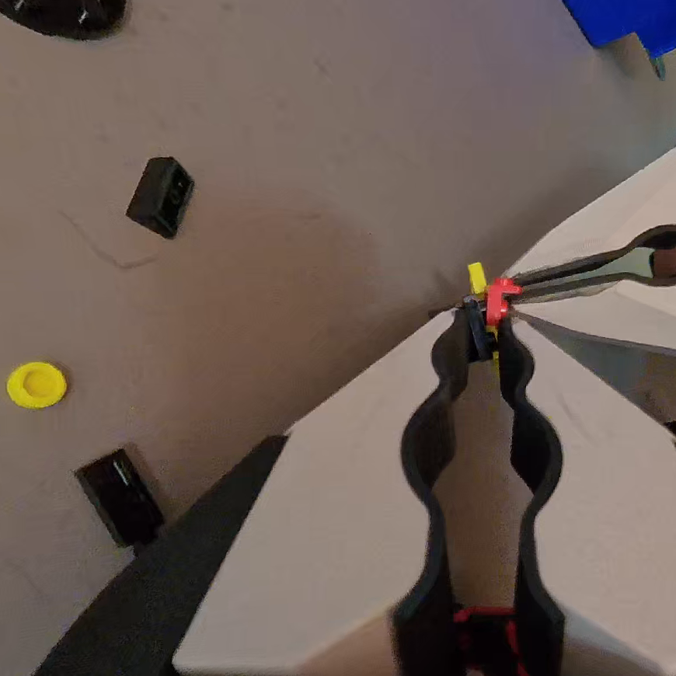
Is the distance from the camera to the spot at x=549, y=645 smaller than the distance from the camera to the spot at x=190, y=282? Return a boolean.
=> true
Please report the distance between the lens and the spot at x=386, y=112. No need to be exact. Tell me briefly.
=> Estimated at 8 inches.
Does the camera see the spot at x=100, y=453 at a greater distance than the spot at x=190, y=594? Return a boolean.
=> true
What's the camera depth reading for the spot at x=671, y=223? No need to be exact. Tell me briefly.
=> The camera is 5 inches from the spot at x=671, y=223.
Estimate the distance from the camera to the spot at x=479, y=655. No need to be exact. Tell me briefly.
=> I'd estimate 6 inches.
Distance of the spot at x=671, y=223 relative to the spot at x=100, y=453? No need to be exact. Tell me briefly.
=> Close to 5 inches.
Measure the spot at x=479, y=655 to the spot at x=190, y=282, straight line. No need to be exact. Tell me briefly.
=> About 4 inches.
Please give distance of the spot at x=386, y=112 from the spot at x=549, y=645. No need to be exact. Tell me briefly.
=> Around 7 inches, point to point.
